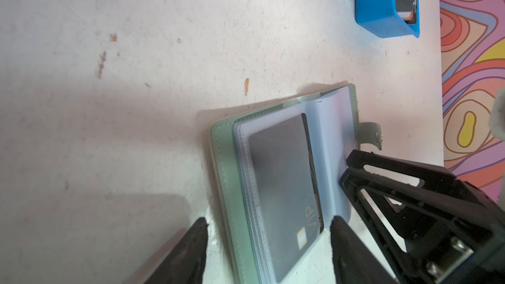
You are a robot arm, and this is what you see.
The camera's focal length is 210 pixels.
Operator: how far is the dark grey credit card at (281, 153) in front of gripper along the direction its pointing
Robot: 0.042 metres
